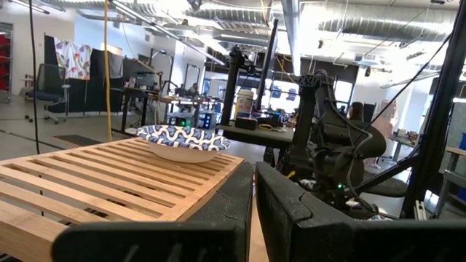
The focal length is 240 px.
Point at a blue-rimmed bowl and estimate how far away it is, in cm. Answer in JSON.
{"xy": [198, 138], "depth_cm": 52.4}
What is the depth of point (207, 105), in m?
4.741
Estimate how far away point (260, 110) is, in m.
1.442
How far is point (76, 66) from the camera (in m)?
4.008
